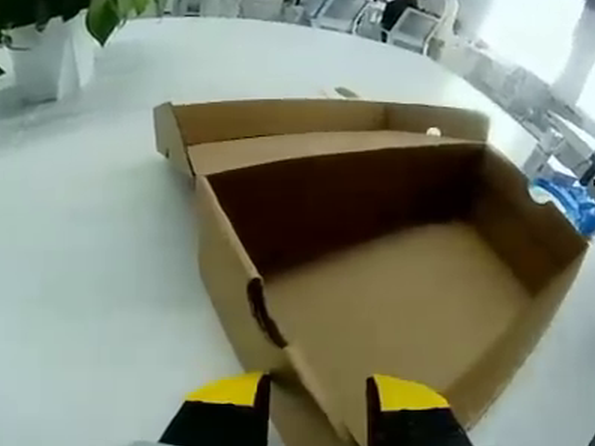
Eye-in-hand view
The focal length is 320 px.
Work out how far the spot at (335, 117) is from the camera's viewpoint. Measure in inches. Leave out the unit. 12.7
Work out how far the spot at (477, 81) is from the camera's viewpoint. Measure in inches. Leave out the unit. 134.1
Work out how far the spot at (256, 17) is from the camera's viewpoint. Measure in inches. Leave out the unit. 95.2
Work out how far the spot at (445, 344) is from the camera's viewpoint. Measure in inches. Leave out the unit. 7.6
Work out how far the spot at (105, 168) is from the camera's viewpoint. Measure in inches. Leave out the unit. 10.4
